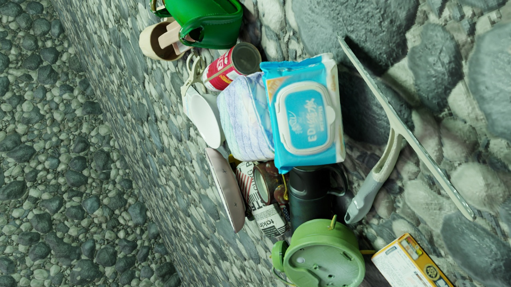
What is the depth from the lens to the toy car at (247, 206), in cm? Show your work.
Edge pixels: (240, 188), (248, 220)
Physical span parallel to the image plane ≈ 7.6 cm
Span in the image = √((248 - 240)² + (220 - 188)²) = 33 px
Focal length ≈ 370 px
Distance = focal length × physical span / span in the image = 370 × 7.6 / 33 = 85.2 cm
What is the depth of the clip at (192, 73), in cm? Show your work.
Edge pixels: (193, 49), (182, 98)
Physical span parallel to the image plane ≈ 11.0 cm
Span in the image = √((193 - 182)² + (98 - 49)²) = 50 px
Distance = focal length × physical span / span in the image = 370 × 11.0 / 50 = 81.4 cm
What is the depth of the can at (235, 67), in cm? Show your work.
Edge pixels: (202, 82), (258, 51)
Physical span parallel to the image plane ≈ 10.8 cm
Span in the image = √((258 - 202)² + (82 - 51)²) = 64 px
Distance = focal length × physical span / span in the image = 370 × 10.8 / 64 = 62.4 cm
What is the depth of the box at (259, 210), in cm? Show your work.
Edge pixels: (239, 163), (280, 236)
Physical span parallel to the image plane ≈ 16.8 cm
Span in the image = √((280 - 239)² + (236 - 163)²) = 84 px
Distance = focal length × physical span / span in the image = 370 × 16.8 / 84 = 74.0 cm
